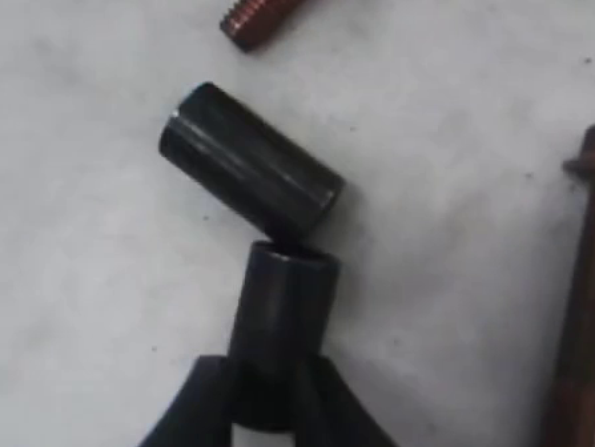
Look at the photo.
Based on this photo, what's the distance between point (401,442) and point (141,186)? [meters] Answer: 0.072 meters
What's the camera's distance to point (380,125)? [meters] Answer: 0.128 meters
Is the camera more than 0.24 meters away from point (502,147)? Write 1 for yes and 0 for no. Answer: 0
